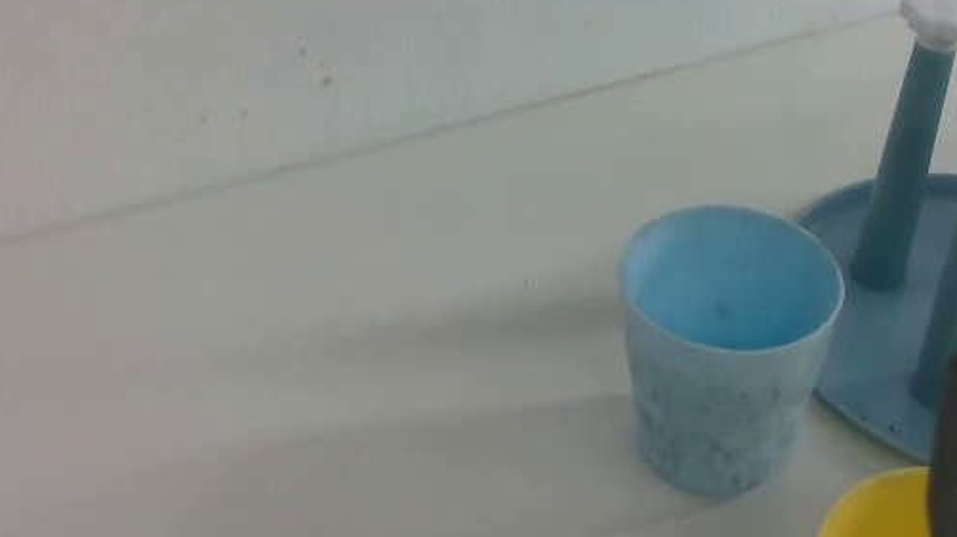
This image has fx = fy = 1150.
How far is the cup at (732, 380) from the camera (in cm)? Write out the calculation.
Actual size ≈ 10.9 cm
Edge pixels: (732, 208), (732, 494)
Size in the image = 494 - 208 = 286 px
Distance from the camera = focal length * actual size / size in the image = 1150 * 10.9 / 286 = 43.8 cm
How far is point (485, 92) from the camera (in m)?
0.639
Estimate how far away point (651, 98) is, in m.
0.673
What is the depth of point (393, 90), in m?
0.609
